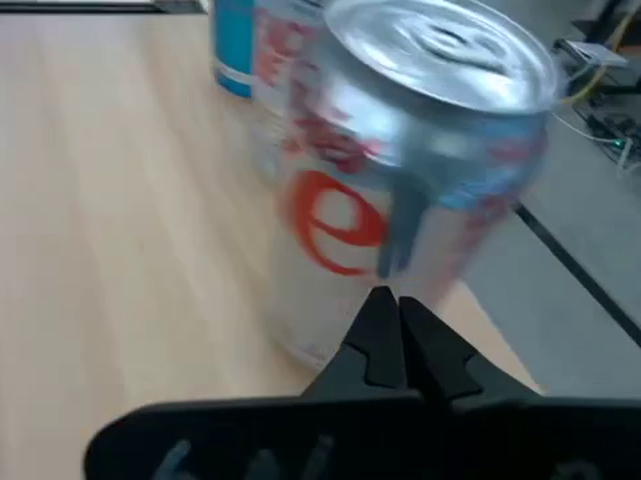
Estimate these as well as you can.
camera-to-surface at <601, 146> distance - 84.8 inches
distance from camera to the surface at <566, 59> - 104.4 inches
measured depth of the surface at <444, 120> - 4.1 inches
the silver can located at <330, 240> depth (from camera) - 5.0 inches
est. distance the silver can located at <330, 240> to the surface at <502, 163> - 2.0 inches
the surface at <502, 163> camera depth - 4.3 inches
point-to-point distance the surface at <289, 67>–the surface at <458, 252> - 3.9 inches
